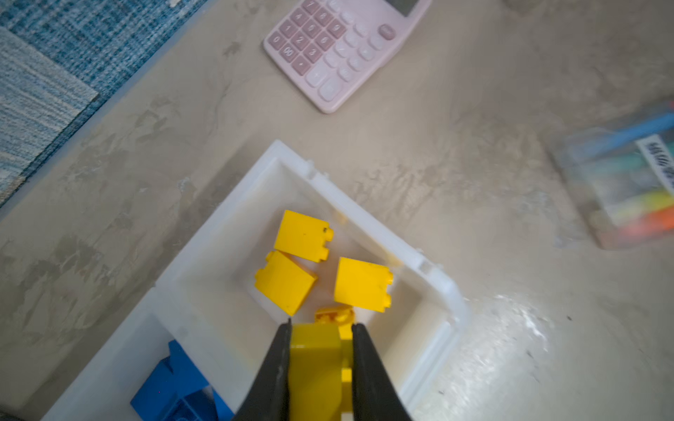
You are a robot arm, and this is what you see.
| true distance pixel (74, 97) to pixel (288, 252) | 32.9 cm. |
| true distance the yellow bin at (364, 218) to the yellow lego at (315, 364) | 8.7 cm. |
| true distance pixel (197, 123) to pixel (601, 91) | 40.9 cm. |
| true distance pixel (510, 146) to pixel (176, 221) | 33.5 cm. |
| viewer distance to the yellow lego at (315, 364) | 7.3 cm. |
